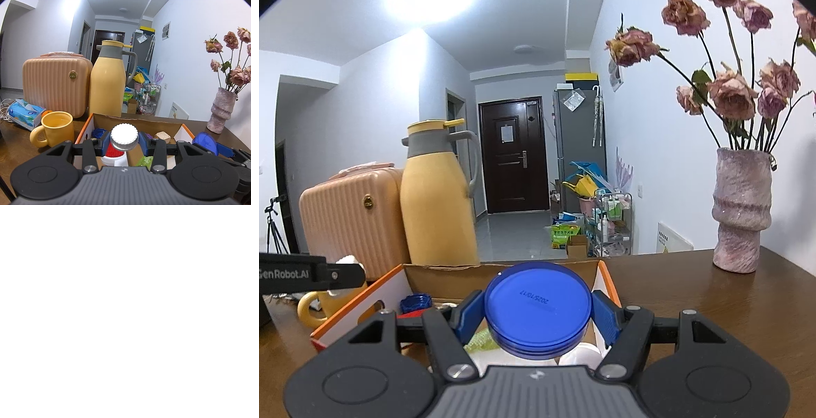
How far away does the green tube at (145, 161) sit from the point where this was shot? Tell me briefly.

Close to 25.9 centimeters.

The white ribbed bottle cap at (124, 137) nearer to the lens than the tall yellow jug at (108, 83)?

Yes

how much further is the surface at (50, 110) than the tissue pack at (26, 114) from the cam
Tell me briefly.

About 8.0 centimeters further away.

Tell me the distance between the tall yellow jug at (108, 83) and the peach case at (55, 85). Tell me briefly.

That's roughly 20.1 centimeters.

